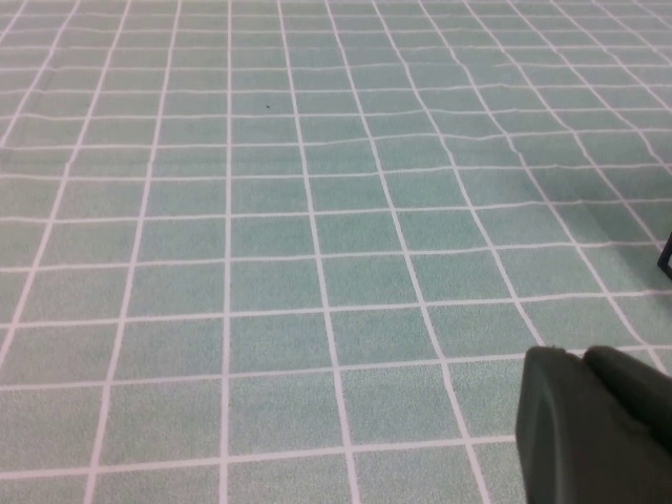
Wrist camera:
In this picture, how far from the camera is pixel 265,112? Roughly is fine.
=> 45 centimetres.
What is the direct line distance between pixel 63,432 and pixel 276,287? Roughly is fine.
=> 11 centimetres.
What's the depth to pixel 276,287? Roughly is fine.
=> 31 centimetres.
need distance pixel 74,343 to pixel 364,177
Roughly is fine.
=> 20 centimetres.
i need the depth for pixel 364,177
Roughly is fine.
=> 39 centimetres.
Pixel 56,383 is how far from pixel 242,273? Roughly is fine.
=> 10 centimetres.
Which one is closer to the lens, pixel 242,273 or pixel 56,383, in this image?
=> Pixel 56,383.
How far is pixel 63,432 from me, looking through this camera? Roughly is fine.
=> 25 centimetres.
